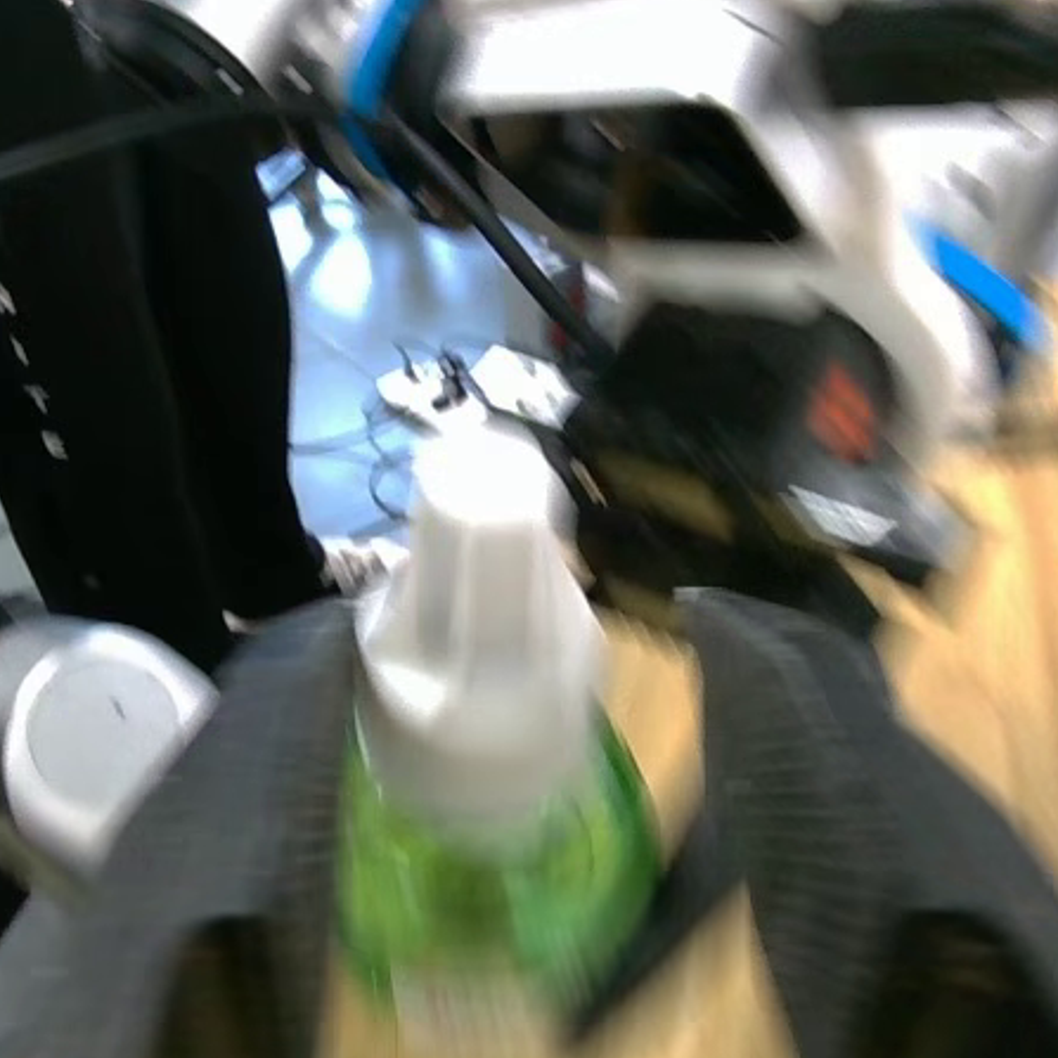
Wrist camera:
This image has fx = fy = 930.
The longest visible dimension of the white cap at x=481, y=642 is 4 cm.
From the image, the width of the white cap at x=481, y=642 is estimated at 2 cm.
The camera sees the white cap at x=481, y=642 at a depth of 8 cm.
